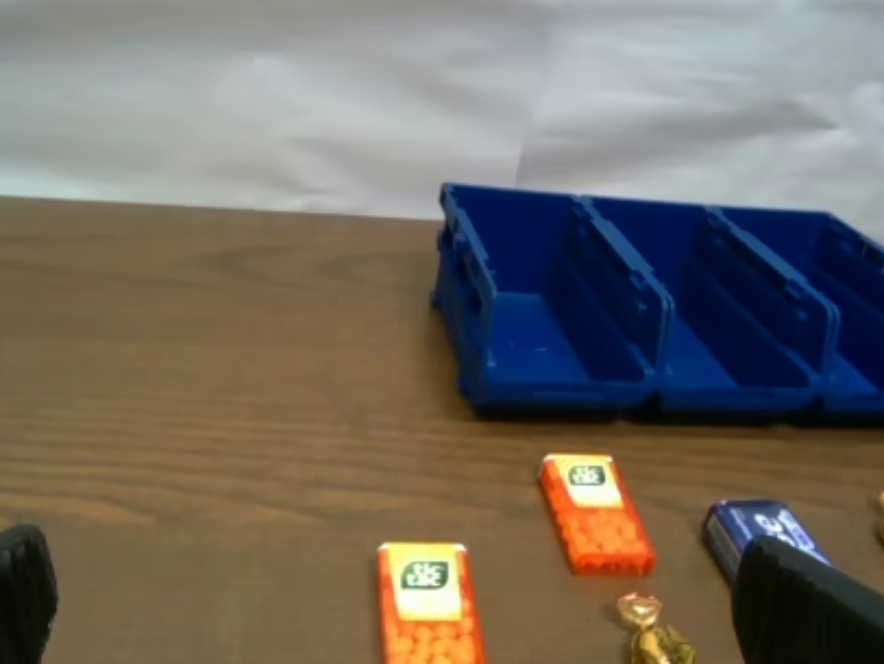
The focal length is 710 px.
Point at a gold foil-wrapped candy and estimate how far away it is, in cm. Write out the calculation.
Pixel: (663, 652)
Endpoints: (631, 657), (688, 643)
Apparent size = sqrt((688 - 631)^2 + (657 - 643)^2) = 59 px
Real size ≈ 2.3 cm
Depth = focal length * real size / apparent size = 710 * 2.3 / 59 = 27.7 cm
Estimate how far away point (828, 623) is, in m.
0.072
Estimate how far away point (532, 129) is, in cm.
59.4
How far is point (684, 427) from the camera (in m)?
0.415
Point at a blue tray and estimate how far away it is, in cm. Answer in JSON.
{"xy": [628, 303], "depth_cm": 40.3}
